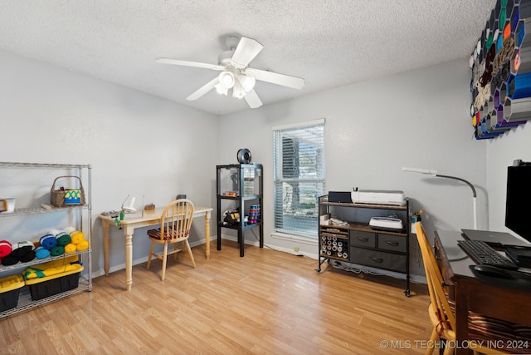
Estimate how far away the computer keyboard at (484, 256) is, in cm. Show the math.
Edges: (457, 241), (518, 268)
True span ~ 35.8 cm
Apparent span = sqrt((518 - 457)**2 + (268 - 241)**2) = 67 px
Focal length ~ 210 px
Distance from the camera = focal length * true span / apparent span = 210 * 35.8 / 67 = 112.2 cm
